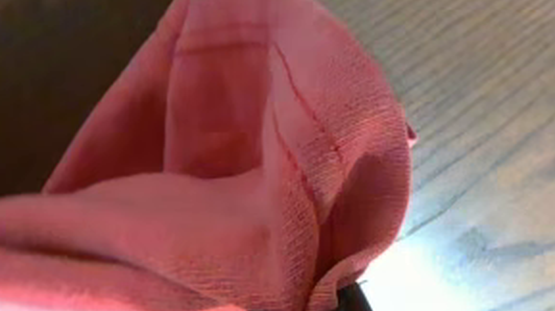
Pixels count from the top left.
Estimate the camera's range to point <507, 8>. Close to 25.8 cm.
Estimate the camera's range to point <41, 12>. Close to 23.3 cm.
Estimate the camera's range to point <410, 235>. Close to 29.0 cm.
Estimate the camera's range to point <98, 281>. Close to 19.7 cm.
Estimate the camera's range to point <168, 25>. Close to 22.9 cm.
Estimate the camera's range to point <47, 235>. Close to 19.7 cm.
